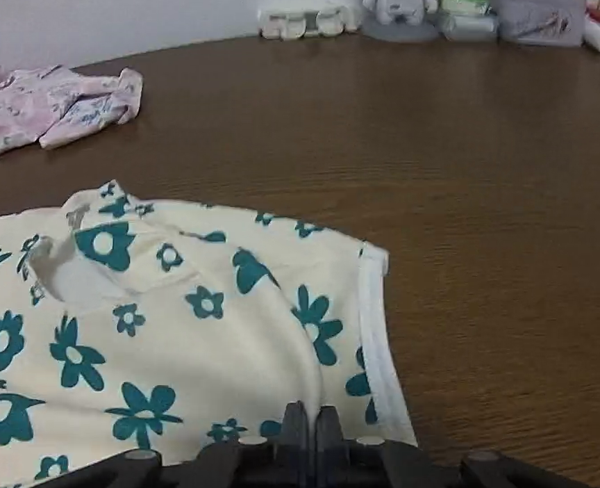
Quick one: depth of point (108, 37)? Give it in centimeters. Just the number.
Answer: 55.8
What's the range from the camera to the brown wood-grain table at (591, 238)? Give it in centimeters. Just the number.
Answer: 24.1
Please compare point (467, 191) and point (489, 414) and say which is nearer to the camera.
Answer: point (489, 414)
So how far is the brown wood-grain table at (591, 238) from point (174, 426)? Give it in centimeters. Just the number.
Answer: 21.9
Compute the depth of point (544, 173) in camera coordinates. Give it in centimeters. Just the number.
Answer: 29.1
